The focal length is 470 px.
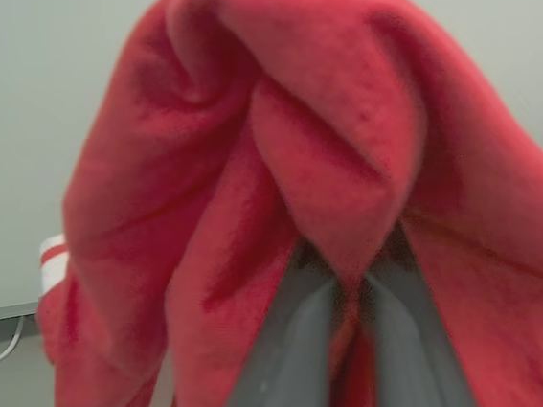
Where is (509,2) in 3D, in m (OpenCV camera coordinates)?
(0.379, -0.324, 0.679)

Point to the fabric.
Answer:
[341,121]

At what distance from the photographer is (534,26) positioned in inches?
27.89

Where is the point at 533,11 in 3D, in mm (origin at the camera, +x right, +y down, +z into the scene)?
(430, -318, 694)

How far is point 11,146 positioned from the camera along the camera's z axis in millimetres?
638

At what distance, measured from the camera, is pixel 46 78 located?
0.606 metres

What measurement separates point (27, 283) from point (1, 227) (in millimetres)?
96

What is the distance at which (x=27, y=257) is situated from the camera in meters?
0.717

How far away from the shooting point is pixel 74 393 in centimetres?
13.0

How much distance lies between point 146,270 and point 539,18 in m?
0.831

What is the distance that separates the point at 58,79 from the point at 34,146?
0.310ft

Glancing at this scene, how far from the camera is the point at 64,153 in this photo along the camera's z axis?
0.656 metres

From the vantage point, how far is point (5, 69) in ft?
1.943

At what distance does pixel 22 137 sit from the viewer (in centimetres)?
63.5
